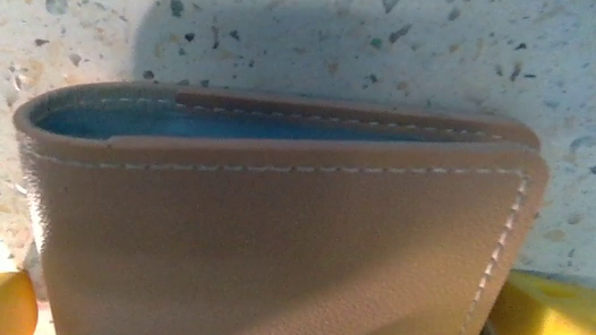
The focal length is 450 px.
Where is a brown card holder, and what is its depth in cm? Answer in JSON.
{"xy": [243, 245], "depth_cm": 6.3}
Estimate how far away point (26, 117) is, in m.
0.06
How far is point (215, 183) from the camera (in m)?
0.06
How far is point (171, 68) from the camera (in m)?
0.07
